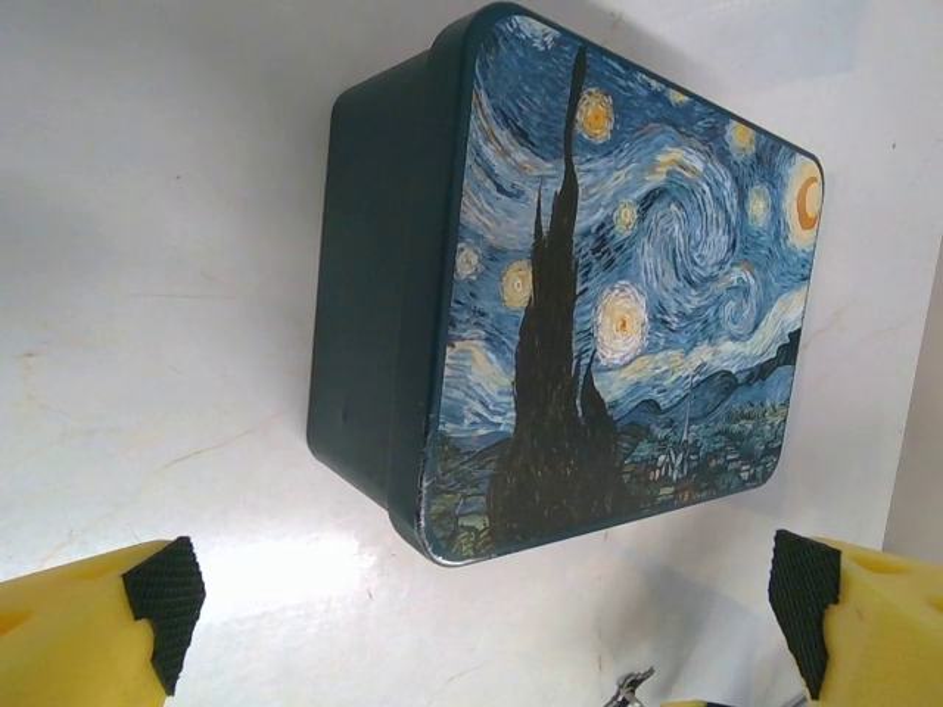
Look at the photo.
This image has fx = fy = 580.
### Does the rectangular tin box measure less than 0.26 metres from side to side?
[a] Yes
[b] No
a

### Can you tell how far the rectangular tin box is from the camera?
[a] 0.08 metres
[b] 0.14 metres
b

